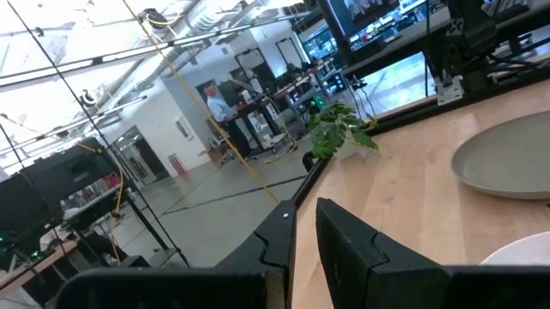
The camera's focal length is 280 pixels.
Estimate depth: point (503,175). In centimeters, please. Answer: Around 35.9 cm.
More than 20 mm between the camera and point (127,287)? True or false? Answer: true
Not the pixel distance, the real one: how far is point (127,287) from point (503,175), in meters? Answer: About 0.452 m.
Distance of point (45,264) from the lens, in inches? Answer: Around 61.8 in.
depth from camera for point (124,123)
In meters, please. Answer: Point (124,123) sits about 4.884 m away.
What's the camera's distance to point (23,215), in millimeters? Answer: I'd say 1626 mm.
